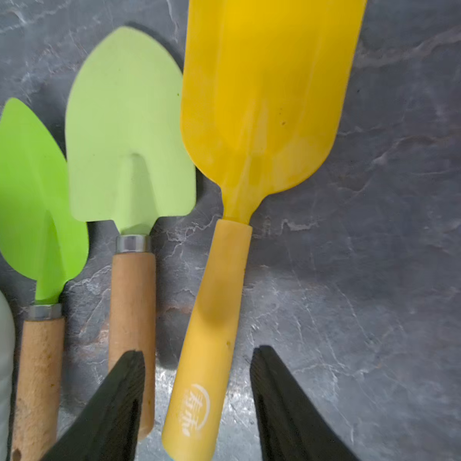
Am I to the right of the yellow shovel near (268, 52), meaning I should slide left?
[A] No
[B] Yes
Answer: A
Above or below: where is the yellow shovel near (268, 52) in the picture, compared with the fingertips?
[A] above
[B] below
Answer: A
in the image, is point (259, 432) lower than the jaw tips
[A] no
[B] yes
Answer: B
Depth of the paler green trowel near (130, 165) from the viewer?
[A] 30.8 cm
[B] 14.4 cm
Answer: B
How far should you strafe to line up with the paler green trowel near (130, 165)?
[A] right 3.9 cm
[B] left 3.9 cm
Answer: B
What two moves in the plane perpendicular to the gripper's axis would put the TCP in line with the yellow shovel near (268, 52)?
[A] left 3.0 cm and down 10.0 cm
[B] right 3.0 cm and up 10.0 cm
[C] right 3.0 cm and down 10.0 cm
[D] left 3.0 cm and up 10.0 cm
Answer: B
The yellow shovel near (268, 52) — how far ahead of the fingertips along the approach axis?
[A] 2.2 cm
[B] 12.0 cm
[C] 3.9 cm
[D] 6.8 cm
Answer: D
